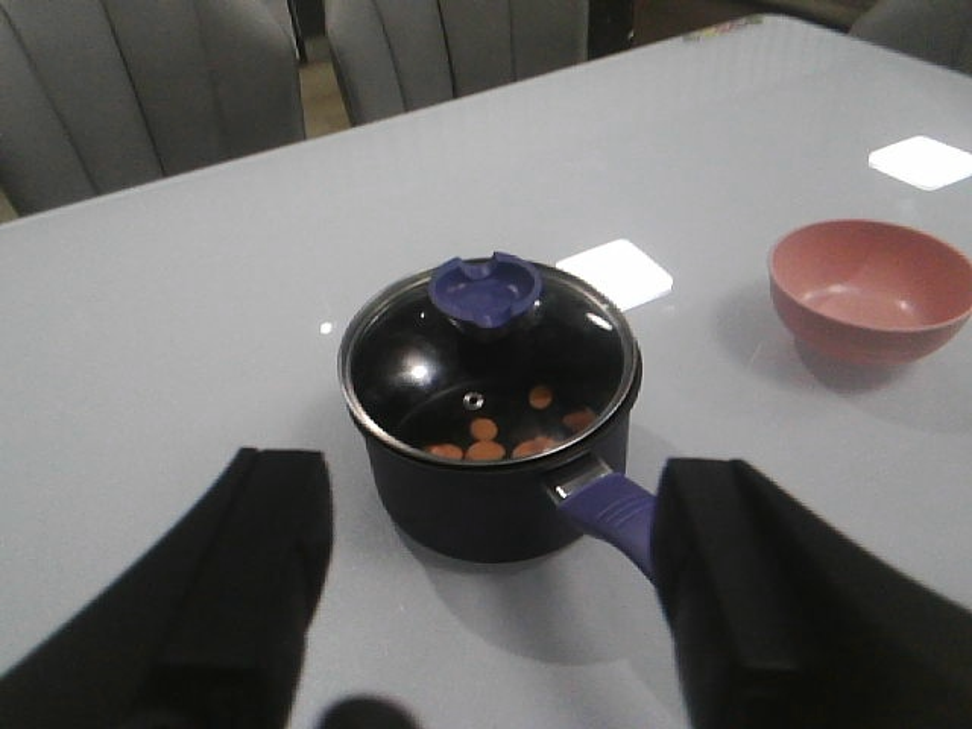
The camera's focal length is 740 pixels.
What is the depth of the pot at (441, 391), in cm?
41.2
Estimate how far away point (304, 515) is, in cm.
9.5
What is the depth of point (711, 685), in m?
0.084
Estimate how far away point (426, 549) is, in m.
0.432
